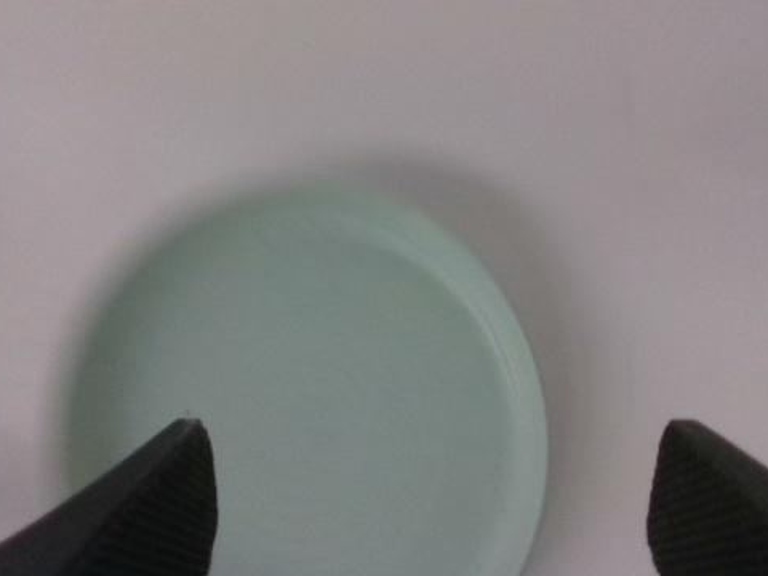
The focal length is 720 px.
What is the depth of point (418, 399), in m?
0.26
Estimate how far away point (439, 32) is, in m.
0.29
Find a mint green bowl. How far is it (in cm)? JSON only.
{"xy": [312, 327], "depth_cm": 27.4}
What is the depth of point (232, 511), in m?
0.27
